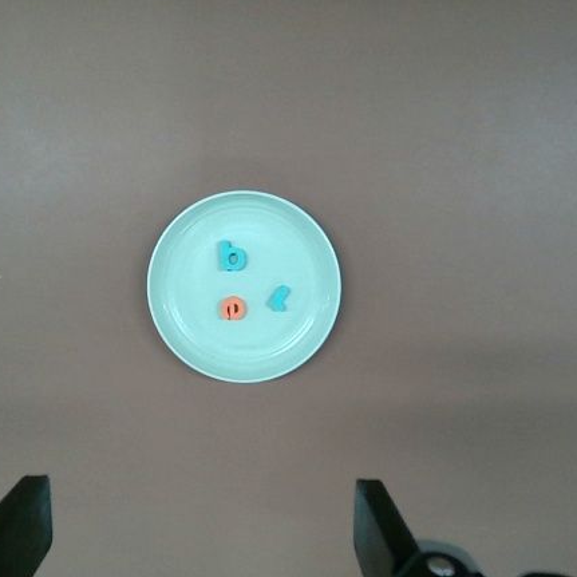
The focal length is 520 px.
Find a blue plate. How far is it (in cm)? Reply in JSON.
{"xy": [245, 245], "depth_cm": 54.4}
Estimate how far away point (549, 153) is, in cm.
51.8
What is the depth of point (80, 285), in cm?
56.6
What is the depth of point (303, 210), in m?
0.515
